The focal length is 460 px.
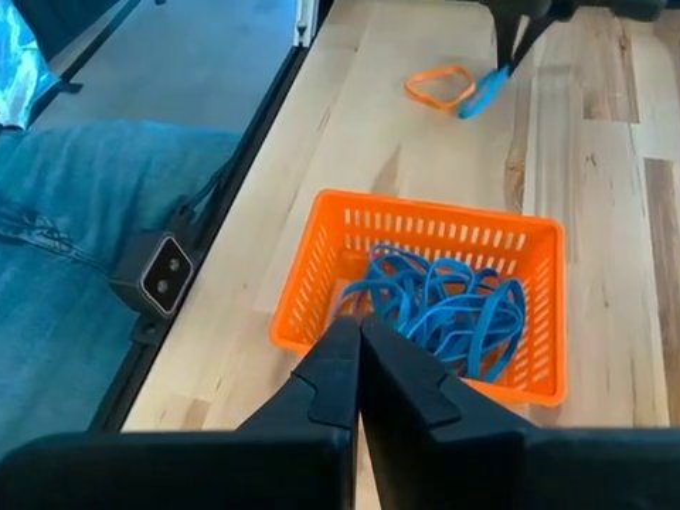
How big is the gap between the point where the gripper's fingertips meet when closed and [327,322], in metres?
0.200

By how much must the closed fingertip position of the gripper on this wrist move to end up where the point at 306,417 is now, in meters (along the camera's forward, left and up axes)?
(-0.050, 0.009, -0.002)

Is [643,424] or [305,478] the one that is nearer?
[305,478]

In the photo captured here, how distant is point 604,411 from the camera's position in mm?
273

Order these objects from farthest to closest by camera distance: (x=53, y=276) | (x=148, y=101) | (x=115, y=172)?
(x=148, y=101) > (x=115, y=172) > (x=53, y=276)

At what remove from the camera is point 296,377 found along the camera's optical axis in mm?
71

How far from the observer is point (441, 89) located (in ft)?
1.445

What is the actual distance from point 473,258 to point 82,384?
0.362 m

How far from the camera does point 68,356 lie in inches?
16.61

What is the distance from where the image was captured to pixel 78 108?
1.753 metres

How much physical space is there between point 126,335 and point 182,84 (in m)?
1.588

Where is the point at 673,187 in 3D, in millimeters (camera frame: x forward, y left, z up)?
(358, -252, 51)

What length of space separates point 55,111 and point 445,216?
196.9cm

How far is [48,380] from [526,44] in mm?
517

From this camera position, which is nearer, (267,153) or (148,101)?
(267,153)

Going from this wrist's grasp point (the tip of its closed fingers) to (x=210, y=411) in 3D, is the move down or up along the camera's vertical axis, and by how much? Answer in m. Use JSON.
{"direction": "down", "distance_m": 0.080}

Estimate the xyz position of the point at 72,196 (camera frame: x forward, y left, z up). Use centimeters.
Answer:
(50.4, 30.3, 6.7)

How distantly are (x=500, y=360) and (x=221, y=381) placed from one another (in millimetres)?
174

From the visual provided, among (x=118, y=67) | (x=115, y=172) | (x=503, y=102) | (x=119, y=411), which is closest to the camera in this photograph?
(x=119, y=411)

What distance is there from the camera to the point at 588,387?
0.282 metres

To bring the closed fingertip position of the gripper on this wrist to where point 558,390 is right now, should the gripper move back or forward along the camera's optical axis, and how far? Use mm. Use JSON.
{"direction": "forward", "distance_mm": 115}

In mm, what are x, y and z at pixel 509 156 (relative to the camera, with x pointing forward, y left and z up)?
(387, -139, 82)

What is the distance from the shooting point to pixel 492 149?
0.394 metres

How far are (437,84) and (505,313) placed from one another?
261 millimetres

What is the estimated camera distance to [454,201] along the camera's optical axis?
0.365 m

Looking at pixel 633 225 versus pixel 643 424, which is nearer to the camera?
pixel 643 424

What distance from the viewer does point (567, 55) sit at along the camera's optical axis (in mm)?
455
